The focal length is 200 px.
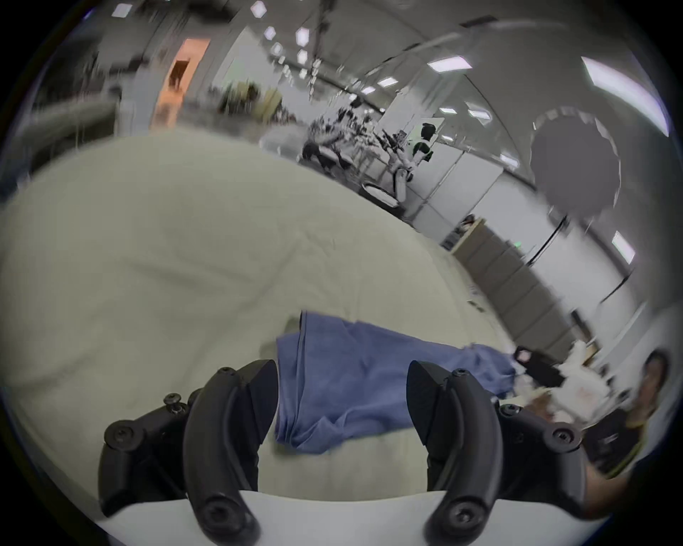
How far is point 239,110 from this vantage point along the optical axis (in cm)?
434.4

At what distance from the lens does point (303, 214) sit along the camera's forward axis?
459 millimetres

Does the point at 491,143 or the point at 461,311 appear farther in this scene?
the point at 491,143

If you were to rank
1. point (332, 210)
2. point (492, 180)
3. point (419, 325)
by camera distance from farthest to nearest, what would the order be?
1. point (492, 180)
2. point (332, 210)
3. point (419, 325)

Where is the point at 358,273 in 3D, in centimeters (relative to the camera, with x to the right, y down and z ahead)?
(3.3, -0.1, 39.4)

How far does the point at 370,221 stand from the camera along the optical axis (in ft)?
2.366

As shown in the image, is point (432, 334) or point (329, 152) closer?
point (432, 334)

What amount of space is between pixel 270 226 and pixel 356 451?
35.9 cm

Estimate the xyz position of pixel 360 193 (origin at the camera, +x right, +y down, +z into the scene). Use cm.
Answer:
(25.5, -111.7, 265.0)

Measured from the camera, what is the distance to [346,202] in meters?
0.750

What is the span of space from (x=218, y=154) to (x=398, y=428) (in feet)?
2.593

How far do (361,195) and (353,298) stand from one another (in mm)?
2563

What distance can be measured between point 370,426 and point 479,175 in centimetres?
345.8

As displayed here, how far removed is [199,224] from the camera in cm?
25.0

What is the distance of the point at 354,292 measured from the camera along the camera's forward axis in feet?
1.120

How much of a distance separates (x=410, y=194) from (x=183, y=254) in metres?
4.287

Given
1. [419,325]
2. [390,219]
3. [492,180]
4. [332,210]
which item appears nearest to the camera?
[419,325]

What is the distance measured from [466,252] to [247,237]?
1.441 meters

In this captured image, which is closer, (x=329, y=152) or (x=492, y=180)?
(x=492, y=180)

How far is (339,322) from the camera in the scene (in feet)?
0.808

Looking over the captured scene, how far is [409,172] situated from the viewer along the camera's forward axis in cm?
243.3

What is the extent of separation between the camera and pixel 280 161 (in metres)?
0.730

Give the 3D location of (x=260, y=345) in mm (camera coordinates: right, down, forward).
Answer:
(-81, 72, 185)
